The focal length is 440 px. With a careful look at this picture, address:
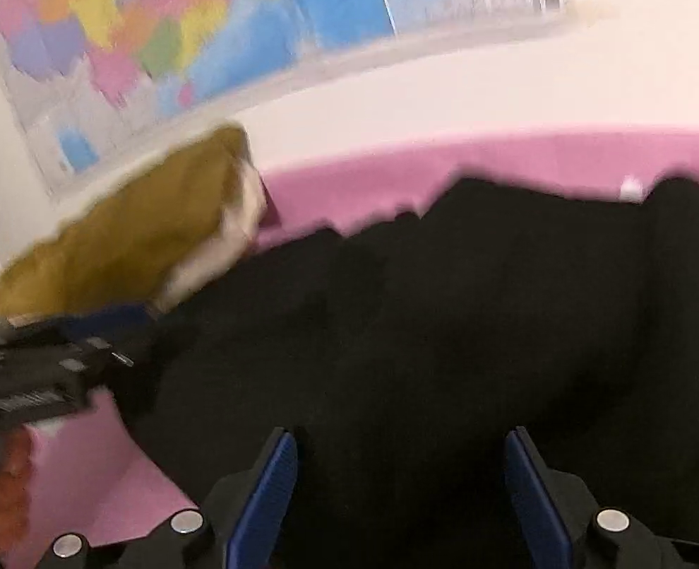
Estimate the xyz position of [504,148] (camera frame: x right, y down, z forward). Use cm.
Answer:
(12.3, -11.4, 32.9)

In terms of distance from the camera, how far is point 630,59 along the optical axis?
0.785 feet

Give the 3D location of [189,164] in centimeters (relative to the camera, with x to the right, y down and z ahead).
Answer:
(-16.5, -12.4, 41.6)

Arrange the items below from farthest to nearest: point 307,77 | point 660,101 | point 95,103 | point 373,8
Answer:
point 95,103, point 307,77, point 373,8, point 660,101

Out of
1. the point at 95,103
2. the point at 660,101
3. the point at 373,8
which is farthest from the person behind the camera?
the point at 95,103

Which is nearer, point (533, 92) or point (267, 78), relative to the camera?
point (533, 92)

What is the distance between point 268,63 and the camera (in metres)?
0.366

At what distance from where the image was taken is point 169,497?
225mm

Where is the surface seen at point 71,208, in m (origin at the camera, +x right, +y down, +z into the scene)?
(-0.490, -0.144, 0.647)

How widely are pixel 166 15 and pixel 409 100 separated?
274mm

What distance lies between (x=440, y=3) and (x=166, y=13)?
0.279 m

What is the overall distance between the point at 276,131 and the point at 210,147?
7.5 cm

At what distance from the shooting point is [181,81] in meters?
0.412

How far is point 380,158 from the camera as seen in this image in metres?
0.386

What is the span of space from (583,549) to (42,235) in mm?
1005

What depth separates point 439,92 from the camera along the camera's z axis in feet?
1.073

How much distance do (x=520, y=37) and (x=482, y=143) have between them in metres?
0.097

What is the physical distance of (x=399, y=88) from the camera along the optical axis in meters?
0.338

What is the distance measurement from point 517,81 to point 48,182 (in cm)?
74.5

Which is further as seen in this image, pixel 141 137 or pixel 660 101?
pixel 141 137

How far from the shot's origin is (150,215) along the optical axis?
0.380 m

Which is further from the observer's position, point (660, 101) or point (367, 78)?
point (367, 78)

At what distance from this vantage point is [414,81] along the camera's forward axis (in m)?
0.329
